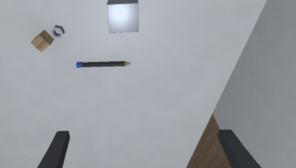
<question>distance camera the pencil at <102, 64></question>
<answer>That's 0.369 m.</answer>
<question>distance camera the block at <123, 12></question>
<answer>That's 0.259 m.</answer>
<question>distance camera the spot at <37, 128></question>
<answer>That's 0.482 m.</answer>
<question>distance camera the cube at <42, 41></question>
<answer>That's 0.314 m.</answer>
